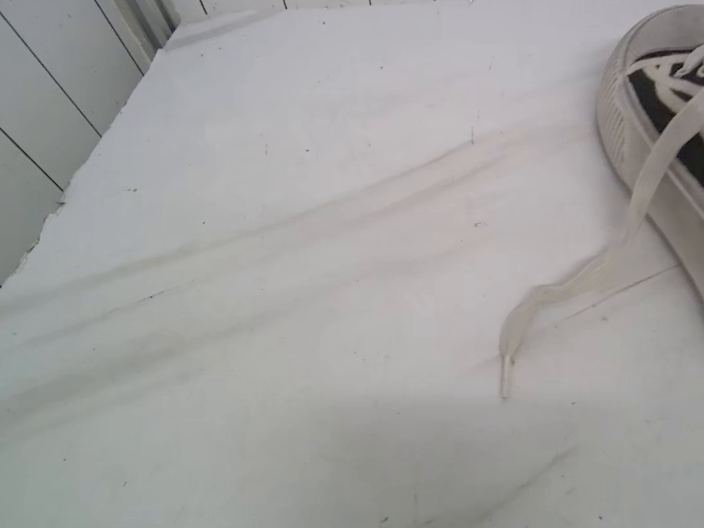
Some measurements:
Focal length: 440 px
Estimate the camera's range to point column 340, row 303.
=> 21.8cm
Estimate the camera's range to point column 63, row 105.
=> 39.5cm
Estimate the camera's range to point column 143, row 221.
=> 28.9cm
Estimate the camera's range to point column 566, row 417.
=> 16.0cm
Estimate the camera's range to point column 163, row 359.
=> 22.4cm
Estimate the camera's range to point column 408, row 303.
=> 20.9cm
distance from point column 63, row 105 to point column 143, row 221?
=> 16.8cm
